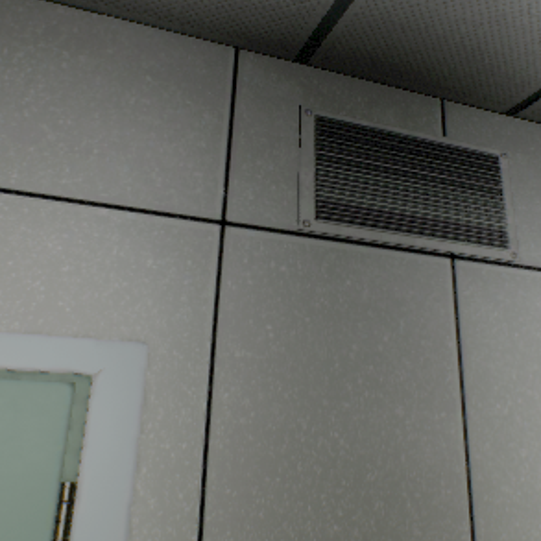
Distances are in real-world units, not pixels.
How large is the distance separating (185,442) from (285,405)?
328 millimetres

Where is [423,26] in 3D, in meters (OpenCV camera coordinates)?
(0.54, -0.86, 1.96)

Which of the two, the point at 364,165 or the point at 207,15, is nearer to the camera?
the point at 207,15

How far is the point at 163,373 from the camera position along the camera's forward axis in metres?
1.82

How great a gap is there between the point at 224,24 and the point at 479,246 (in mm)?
1293

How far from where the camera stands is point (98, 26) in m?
1.98

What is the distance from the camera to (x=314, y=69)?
7.40 feet

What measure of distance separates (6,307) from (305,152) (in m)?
1.11

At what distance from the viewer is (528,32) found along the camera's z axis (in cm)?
196

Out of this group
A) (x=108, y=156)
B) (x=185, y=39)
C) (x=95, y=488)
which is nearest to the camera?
(x=95, y=488)

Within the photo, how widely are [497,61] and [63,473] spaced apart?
1995 millimetres

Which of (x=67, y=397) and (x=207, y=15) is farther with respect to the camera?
(x=207, y=15)

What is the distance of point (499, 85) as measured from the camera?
2.30 metres

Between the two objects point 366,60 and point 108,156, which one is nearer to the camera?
point 108,156

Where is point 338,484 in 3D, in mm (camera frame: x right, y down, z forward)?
(217, 651, 1936)

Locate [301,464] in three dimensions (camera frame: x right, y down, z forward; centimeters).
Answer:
(10, 58, 191)

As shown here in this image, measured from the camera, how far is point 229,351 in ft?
6.25

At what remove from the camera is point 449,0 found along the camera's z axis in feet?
5.98

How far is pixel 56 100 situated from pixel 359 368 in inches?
52.5

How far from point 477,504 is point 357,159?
127 centimetres

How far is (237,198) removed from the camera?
202 centimetres

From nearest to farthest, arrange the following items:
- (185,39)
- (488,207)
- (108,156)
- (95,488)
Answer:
(95,488) → (108,156) → (185,39) → (488,207)

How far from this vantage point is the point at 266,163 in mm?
2091
